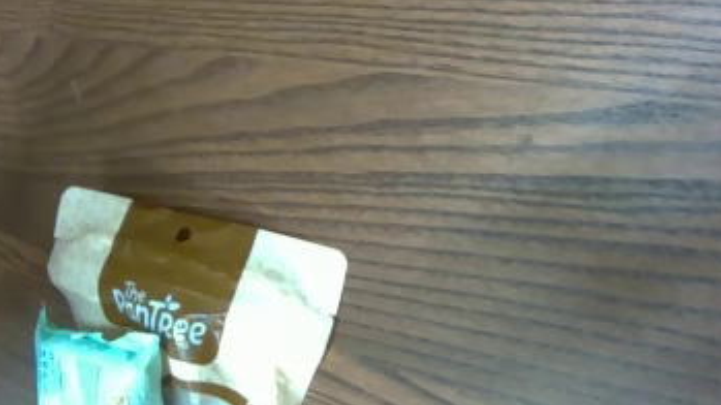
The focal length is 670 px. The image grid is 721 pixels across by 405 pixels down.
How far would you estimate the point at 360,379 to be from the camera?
287mm

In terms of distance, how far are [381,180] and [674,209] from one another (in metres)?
0.11

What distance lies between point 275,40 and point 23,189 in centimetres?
20.1

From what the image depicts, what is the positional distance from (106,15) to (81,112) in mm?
55

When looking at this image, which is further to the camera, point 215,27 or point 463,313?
point 215,27

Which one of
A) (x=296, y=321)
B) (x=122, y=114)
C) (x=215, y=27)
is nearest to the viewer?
(x=296, y=321)

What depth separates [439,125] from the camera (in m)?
0.26

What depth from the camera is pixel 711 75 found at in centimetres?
21.9

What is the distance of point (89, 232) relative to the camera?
32.0cm

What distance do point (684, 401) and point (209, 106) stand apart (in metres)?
0.23

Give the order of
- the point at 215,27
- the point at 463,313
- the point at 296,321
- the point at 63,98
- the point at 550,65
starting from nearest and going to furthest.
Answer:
the point at 550,65 < the point at 463,313 < the point at 296,321 < the point at 215,27 < the point at 63,98

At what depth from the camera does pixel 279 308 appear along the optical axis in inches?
11.31

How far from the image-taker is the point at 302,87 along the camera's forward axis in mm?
292

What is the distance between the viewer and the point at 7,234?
40.3 centimetres

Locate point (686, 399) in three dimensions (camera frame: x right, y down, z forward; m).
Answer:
(0.108, 0.066, 0.227)

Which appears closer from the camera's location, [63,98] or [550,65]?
[550,65]

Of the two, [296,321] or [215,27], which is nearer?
[296,321]

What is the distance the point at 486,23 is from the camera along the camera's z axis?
25.2cm

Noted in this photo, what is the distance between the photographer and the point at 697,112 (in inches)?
8.73

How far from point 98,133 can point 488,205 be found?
0.717 ft

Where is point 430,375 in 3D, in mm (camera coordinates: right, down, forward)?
(28, 70, 271)

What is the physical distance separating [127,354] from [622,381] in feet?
0.65

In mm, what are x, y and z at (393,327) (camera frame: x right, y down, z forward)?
(13, 52, 278)
